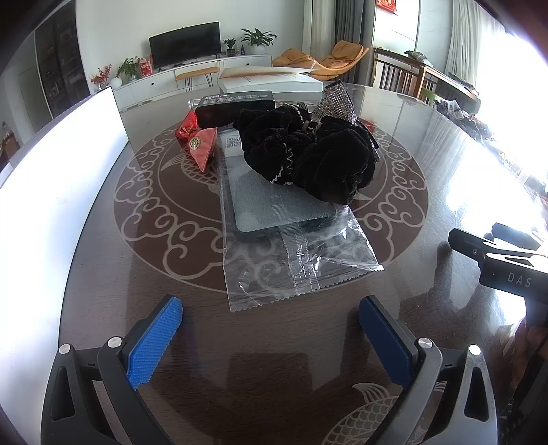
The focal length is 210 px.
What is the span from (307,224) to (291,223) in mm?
16

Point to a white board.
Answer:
(51, 192)

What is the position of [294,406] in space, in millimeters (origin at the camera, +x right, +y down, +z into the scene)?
(13, 86, 81)

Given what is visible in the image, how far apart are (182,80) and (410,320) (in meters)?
2.87

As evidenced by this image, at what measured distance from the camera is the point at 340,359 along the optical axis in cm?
9.5

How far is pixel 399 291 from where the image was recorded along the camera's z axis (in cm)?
11.7

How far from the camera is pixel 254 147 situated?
13.7 cm

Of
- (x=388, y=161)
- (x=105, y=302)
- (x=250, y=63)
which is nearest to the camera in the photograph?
(x=105, y=302)

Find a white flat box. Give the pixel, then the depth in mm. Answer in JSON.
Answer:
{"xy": [271, 80], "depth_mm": 339}

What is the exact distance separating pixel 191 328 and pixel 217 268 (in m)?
0.04

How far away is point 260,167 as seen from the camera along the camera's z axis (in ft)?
0.48

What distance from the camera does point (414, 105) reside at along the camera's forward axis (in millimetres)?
416

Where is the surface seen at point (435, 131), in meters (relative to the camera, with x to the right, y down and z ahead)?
(0.358, -0.227, 0.303)

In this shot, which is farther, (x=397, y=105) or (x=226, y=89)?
(x=397, y=105)

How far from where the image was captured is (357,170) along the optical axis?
0.12 metres

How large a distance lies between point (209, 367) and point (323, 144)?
0.485 ft

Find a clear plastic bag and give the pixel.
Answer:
(291, 240)

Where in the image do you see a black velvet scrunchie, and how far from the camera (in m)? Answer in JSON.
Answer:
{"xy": [308, 157], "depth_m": 0.128}

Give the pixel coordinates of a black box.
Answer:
(236, 106)

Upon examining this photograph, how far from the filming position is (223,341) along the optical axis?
10.2 cm

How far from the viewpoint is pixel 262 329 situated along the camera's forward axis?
0.11 m

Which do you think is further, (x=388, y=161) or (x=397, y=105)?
(x=397, y=105)
